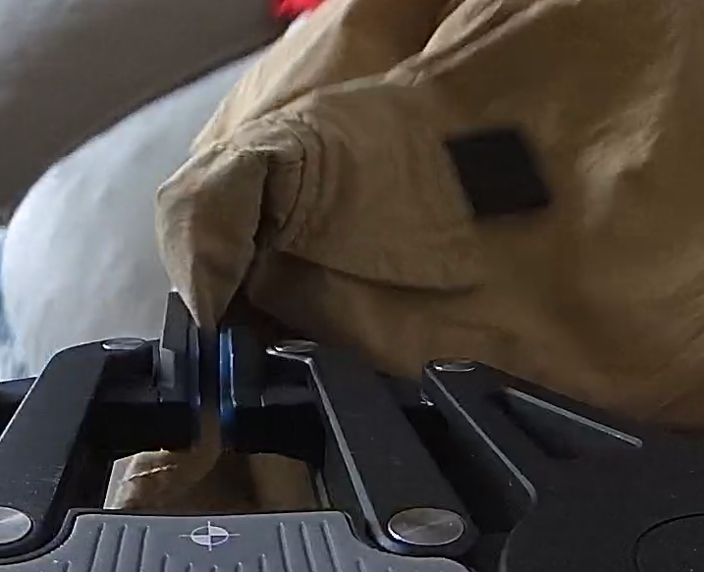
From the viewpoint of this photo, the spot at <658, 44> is 206 millimetres away.
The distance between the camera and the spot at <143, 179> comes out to 386 millimetres.
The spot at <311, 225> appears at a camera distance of 162 millimetres.
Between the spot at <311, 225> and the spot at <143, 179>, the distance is 251 millimetres.
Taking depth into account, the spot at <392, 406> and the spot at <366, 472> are 15 millimetres apart.
